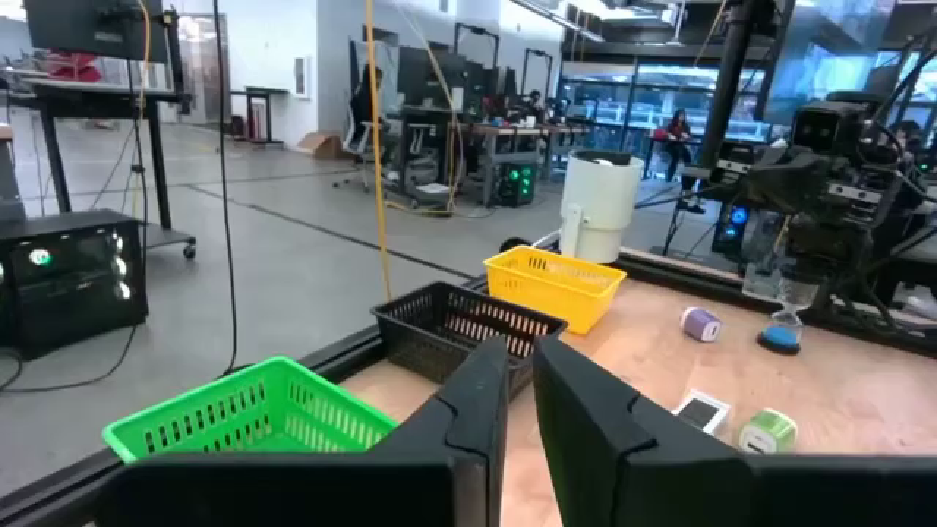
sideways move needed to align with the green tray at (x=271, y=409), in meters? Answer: Left by 0.151 meters
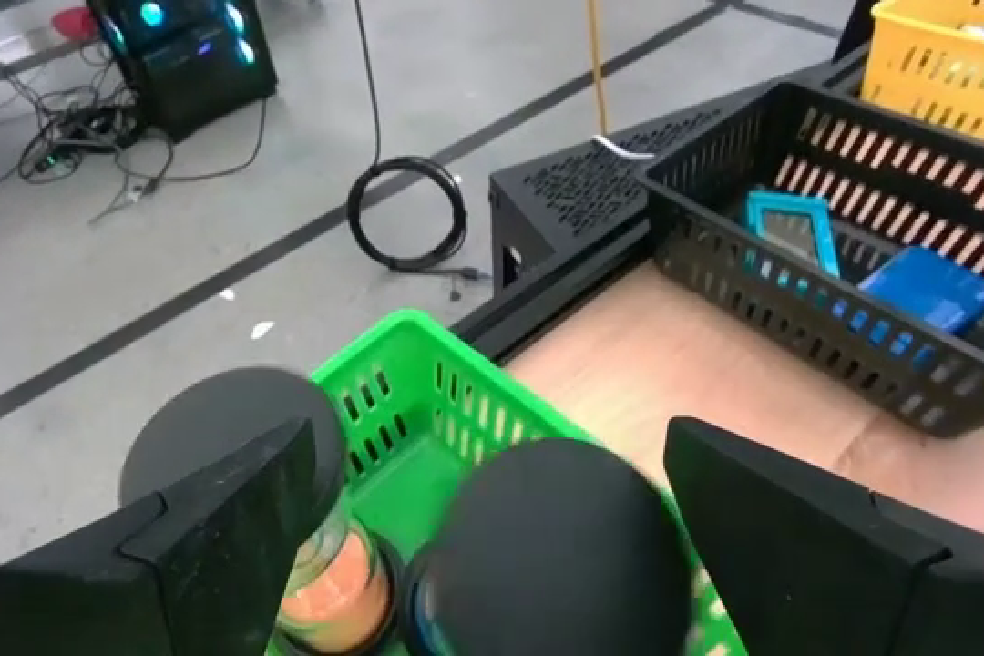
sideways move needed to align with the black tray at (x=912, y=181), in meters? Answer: Right by 0.196 meters
